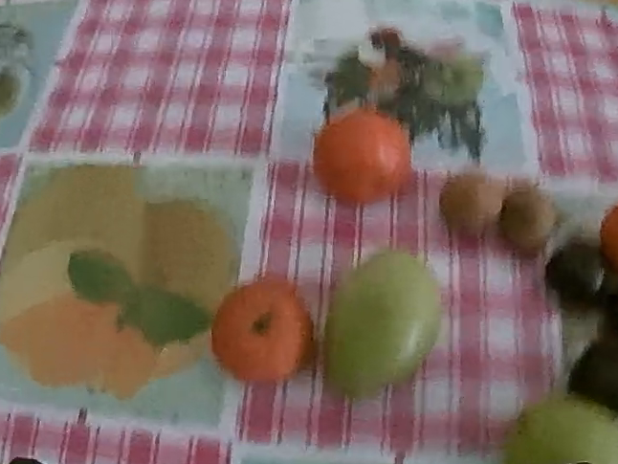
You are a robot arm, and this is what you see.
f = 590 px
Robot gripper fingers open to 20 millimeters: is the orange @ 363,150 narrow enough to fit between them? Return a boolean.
false
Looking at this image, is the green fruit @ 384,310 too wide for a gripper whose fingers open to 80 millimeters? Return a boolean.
false
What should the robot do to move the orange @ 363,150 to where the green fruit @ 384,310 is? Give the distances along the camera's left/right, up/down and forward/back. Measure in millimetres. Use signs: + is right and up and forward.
(4, -60, -24)
